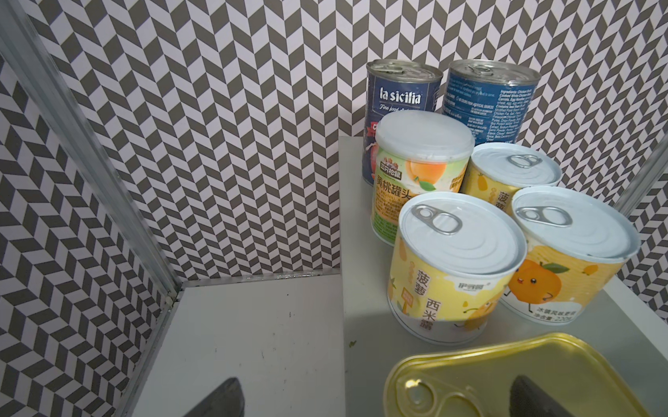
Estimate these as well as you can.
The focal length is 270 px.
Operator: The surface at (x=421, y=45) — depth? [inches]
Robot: 18.0 in
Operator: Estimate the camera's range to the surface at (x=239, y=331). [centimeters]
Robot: 56.0 cm
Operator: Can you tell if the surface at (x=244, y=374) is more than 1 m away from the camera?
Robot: no
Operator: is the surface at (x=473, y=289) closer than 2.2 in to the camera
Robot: no
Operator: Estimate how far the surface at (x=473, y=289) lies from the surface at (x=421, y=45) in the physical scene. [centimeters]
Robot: 44.9 cm
